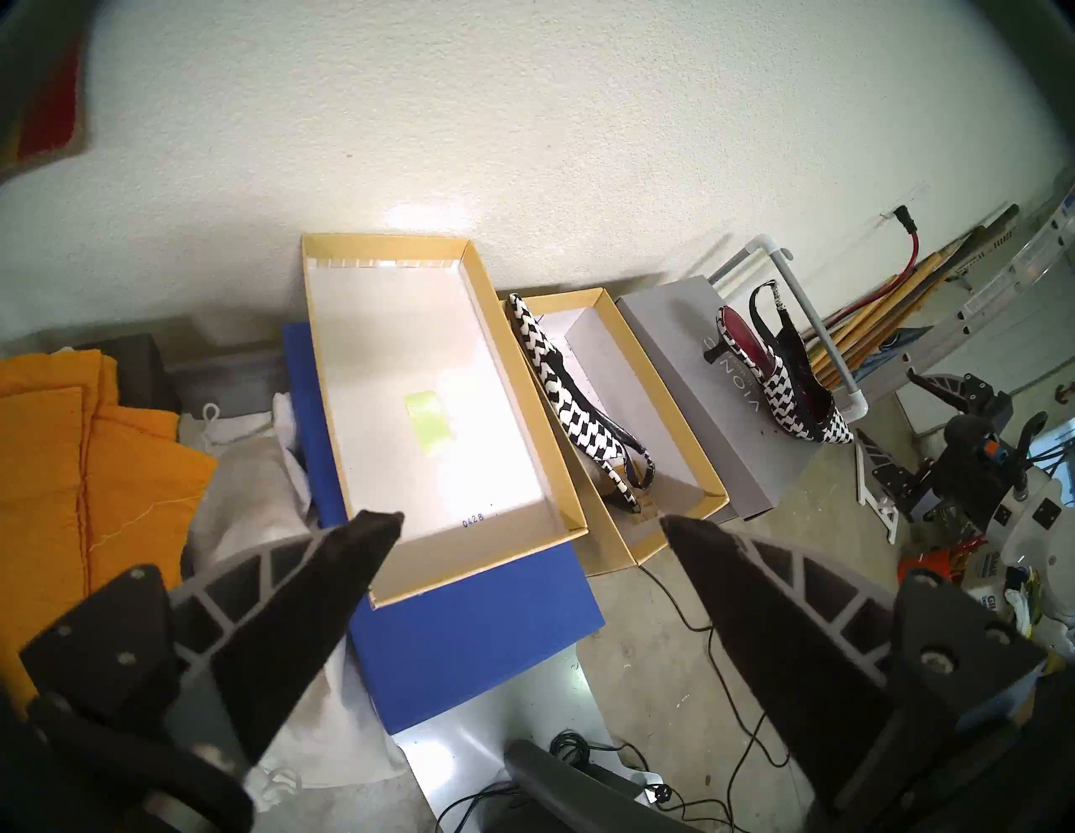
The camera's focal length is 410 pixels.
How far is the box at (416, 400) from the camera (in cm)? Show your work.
Real span ≈ 15.7 cm
Endpoints: (327, 424), (528, 371)
Span in pixels = √((528 - 327)² + (424 - 371)²) = 208 px
Distance from the camera = focal length · real span / span in pixels = 410 · 15.7 / 208 = 30.9 cm
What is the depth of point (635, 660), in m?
1.313
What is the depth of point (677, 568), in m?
1.541
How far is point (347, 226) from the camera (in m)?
0.315
